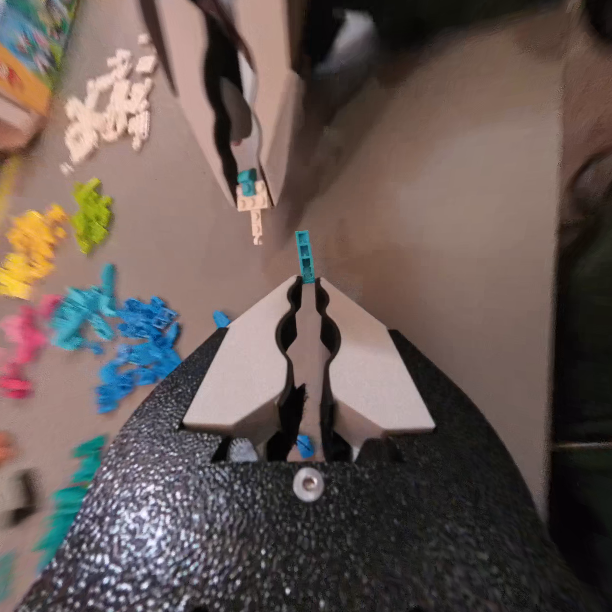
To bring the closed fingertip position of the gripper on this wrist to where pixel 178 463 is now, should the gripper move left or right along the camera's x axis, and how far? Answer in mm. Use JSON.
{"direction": "left", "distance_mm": 28}

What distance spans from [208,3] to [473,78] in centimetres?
16.2

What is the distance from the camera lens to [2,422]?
0.26 meters

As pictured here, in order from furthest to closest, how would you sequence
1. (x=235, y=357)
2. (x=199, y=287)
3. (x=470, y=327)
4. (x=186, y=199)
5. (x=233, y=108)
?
(x=186, y=199) > (x=199, y=287) > (x=233, y=108) > (x=470, y=327) > (x=235, y=357)

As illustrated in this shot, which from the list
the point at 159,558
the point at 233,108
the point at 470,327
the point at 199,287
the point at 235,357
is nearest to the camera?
the point at 159,558

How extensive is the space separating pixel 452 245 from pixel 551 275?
0.05 meters

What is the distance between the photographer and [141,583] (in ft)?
0.13

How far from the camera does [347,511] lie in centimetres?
4.6

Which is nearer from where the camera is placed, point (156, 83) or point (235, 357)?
point (235, 357)

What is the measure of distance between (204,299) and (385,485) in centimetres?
18.7

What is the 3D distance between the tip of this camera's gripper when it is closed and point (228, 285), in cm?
7.7

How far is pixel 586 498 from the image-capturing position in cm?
14.6

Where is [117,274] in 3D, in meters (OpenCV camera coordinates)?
(-0.178, -0.030, 0.243)

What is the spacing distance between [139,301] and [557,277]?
1.015 feet

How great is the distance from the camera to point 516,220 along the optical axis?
14.3cm

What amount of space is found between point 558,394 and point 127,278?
0.34 m

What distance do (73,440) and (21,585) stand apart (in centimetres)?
11.4

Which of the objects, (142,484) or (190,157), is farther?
(190,157)

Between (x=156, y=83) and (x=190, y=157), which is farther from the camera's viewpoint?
(x=156, y=83)

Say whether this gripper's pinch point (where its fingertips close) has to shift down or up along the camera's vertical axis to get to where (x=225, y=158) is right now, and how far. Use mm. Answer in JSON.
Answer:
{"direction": "up", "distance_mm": 75}

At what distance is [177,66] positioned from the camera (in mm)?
140

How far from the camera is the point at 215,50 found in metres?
0.14

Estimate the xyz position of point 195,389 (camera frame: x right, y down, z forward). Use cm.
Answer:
(-3.1, 2.4, 7.2)

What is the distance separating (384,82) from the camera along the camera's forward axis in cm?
18.4

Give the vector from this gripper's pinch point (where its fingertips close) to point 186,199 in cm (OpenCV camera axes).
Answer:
(-10.7, -8.1, 7.9)

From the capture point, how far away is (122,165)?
27.1 centimetres

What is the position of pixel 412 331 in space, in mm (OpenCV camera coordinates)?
(63, 15, 151)
